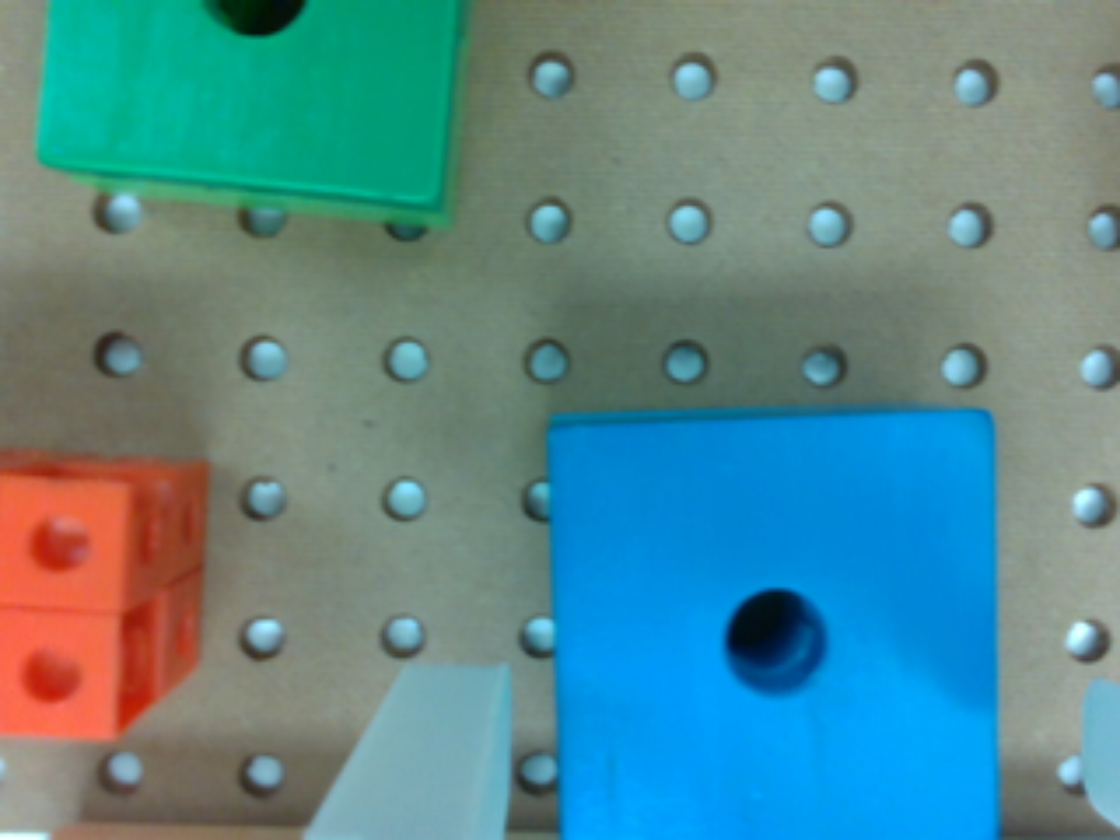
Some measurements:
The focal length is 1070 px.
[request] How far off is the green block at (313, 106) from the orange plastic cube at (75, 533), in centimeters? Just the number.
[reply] 7.2
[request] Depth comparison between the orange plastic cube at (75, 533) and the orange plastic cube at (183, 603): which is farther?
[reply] orange plastic cube at (183, 603)
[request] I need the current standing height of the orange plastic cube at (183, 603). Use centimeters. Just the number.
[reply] 1.9
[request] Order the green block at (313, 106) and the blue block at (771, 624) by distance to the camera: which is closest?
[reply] green block
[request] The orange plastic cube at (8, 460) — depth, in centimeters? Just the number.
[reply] 17.4
